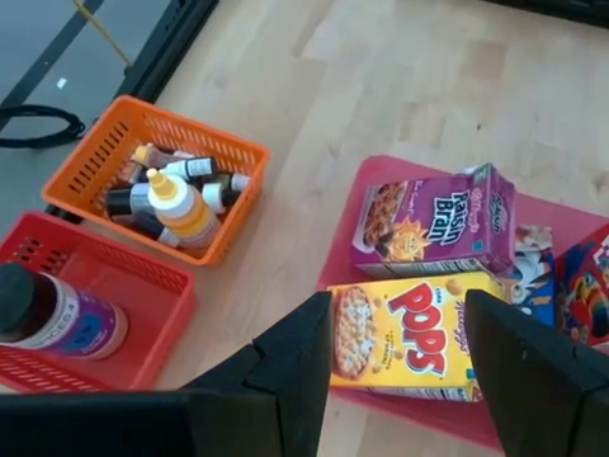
If this photo were rotated 180 degrees, which side would the orange bin at (x=94, y=160) be on, left or right?
right
Suppose a robot drags the purple Raisin Bran box at (x=438, y=222) a little to the right. Relative to the image, is that away from the centre or toward the centre?
away from the centre
Suppose the lens faces north horizontally: is the orange bin at (x=94, y=160) more to the west or east of the image centre?
west
